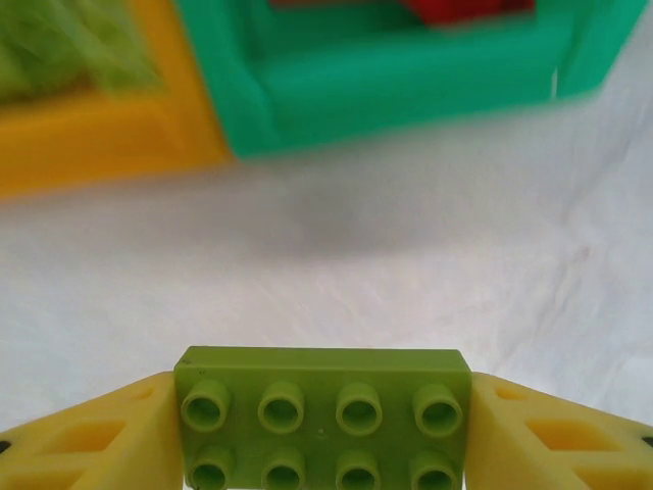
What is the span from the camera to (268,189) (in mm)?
163

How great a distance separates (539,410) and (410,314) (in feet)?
0.309

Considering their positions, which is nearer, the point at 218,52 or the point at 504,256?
the point at 218,52

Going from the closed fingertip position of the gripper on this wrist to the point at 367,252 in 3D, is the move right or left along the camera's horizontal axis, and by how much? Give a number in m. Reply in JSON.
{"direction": "right", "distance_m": 0.018}

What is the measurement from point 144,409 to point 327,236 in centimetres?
10.3

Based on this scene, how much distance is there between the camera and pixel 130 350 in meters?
0.169

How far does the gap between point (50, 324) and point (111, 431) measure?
126mm

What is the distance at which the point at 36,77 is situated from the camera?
142 millimetres

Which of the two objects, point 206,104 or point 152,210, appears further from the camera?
point 152,210

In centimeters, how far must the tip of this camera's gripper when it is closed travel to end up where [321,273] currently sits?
7.6

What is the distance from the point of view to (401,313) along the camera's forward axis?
6.53 inches

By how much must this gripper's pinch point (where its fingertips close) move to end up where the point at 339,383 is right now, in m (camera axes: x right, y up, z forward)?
(0.003, 0.008, -0.013)

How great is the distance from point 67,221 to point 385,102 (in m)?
0.137

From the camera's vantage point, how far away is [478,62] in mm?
115

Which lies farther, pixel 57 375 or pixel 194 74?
pixel 57 375

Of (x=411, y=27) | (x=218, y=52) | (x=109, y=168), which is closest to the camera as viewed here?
(x=218, y=52)

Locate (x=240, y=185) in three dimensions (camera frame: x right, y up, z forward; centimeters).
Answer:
(-3.3, 2.5, 16.3)

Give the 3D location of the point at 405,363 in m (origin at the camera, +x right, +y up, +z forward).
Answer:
(0.017, -0.024, 0.081)

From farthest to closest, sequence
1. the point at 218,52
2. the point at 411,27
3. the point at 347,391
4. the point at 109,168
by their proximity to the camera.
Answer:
1. the point at 411,27
2. the point at 109,168
3. the point at 218,52
4. the point at 347,391

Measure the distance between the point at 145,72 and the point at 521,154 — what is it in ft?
0.476

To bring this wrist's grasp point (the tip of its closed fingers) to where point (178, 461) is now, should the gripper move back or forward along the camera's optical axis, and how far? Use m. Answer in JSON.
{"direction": "back", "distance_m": 0.017}

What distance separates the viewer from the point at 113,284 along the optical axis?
16.7 cm

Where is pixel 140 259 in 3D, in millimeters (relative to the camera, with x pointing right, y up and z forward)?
(-75, -6, 166)

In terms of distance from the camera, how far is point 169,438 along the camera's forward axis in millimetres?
73

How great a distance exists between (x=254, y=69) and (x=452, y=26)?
0.069m

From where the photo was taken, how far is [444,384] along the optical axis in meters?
0.079

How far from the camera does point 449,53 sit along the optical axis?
0.113 m
